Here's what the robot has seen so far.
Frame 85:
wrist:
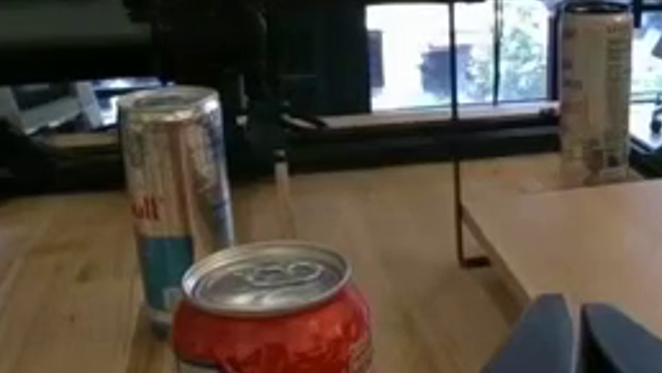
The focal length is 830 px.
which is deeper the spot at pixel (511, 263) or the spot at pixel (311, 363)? spot at pixel (511, 263)
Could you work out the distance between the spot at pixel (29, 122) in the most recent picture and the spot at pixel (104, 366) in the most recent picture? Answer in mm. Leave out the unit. 609
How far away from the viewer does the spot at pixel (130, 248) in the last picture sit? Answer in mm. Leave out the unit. 637
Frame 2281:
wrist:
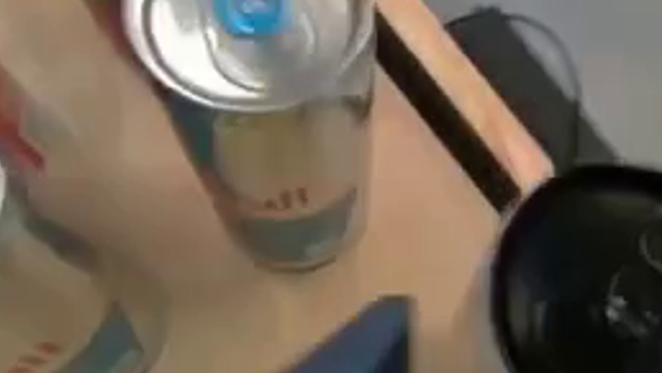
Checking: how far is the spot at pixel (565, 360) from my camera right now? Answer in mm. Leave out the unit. 139
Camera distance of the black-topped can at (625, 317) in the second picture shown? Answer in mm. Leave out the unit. 140
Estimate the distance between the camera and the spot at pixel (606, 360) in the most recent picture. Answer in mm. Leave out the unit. 139
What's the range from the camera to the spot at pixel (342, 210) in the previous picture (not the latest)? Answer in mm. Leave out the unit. 683
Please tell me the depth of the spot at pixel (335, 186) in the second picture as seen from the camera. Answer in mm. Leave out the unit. 238
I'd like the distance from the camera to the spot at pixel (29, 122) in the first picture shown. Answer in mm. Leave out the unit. 1029
